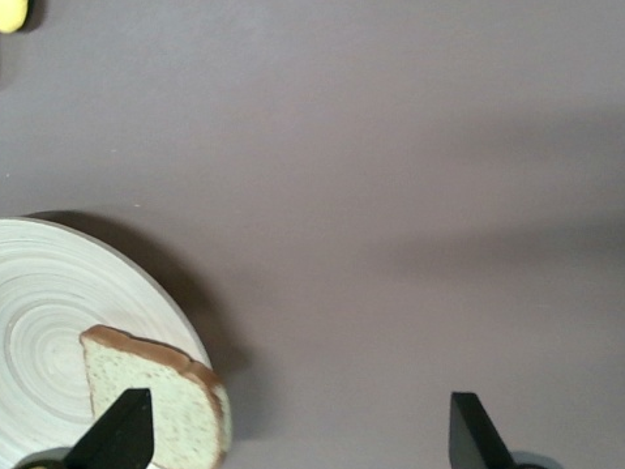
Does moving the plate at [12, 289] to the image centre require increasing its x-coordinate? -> yes
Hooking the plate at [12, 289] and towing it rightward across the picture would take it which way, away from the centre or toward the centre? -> toward the centre
